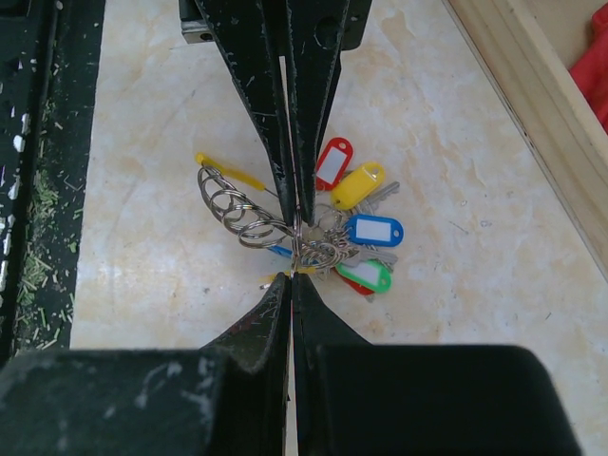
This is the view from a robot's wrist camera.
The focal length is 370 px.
**Question:** Measured horizontally, which side edge of the photo is a longer distance from the red cloth at (590, 71): right or left? Answer in JSON.
**Answer:** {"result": "left"}

**Question:** Which way should the camera turn, left or right, for the red cloth at (590, 71) to still be visible after whatever is at the centre of the current view has left the frame? Answer in JSON.
**Answer:** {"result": "right"}

